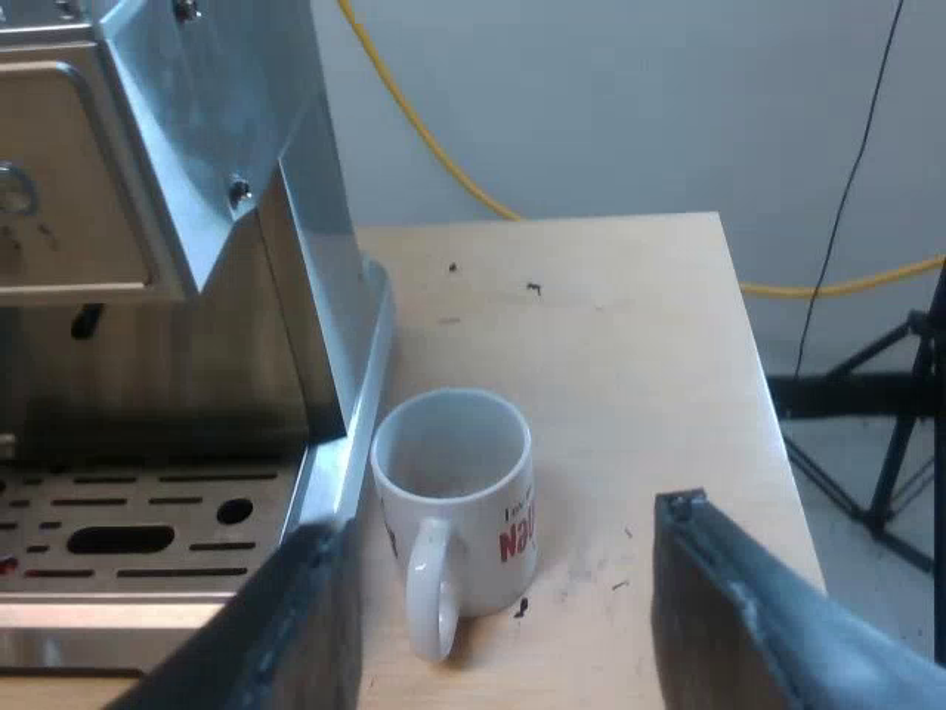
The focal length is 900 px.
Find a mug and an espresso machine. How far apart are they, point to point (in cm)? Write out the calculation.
Mug: pixel (451, 451), depth ≈ 50.0 cm
Espresso machine: pixel (198, 314), depth ≈ 47.7 cm
Offset across the image ≈ 15.2 cm
Depth offset = 50.0 - 47.7 = 2.3 cm
Distance = √(offset across the image² + depth offset²) = √(15.2² + 2.3²) = 15.4 cm
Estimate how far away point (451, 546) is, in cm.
43.8
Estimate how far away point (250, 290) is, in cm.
46.8
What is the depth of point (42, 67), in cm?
28.0
